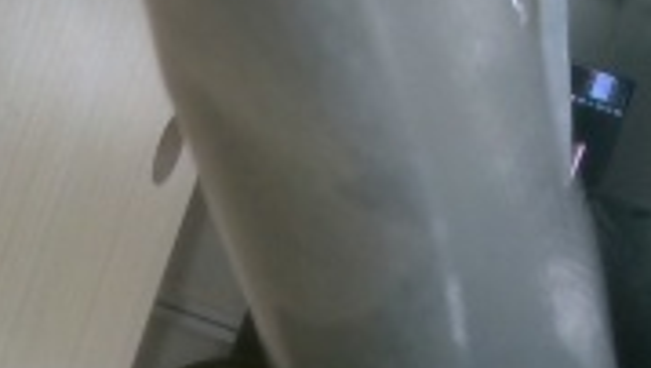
Is the spot at pixel 38,45 more in the foreground than the spot at pixel 125,242? yes
Is the spot at pixel 605,38 more in the foreground than the spot at pixel 100,318? no
Is the spot at pixel 118,187 more in the foreground than the spot at pixel 78,125? no
I want to know how far the spot at pixel 70,253 is from the camera. Answer in centimetres. Round it. 45 cm
